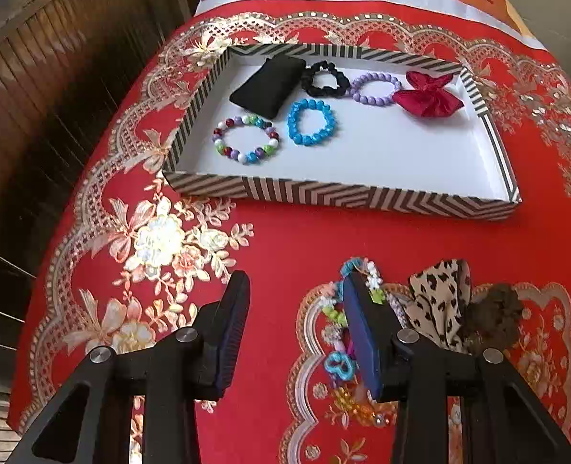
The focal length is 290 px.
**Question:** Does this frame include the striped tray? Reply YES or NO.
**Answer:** YES.

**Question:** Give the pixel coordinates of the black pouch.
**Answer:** column 268, row 83

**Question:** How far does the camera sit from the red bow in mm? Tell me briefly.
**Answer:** It's about 285 mm away.

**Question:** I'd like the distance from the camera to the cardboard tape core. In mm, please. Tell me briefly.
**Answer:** This photo doesn't show any cardboard tape core.

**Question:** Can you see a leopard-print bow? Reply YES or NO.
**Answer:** YES.

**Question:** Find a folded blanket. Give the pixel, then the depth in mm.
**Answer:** I can't answer that: there isn't a folded blanket in the photo.

